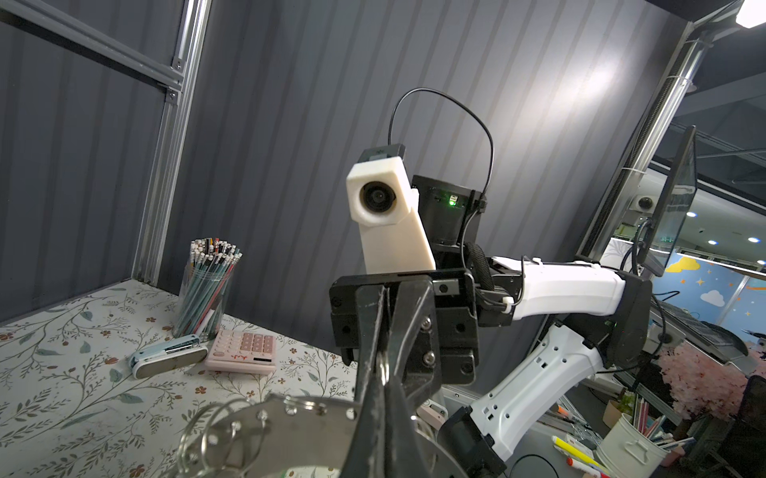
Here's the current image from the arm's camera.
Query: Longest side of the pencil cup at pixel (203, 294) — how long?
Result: 12.6 centimeters
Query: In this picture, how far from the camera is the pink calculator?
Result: 53.5 centimeters
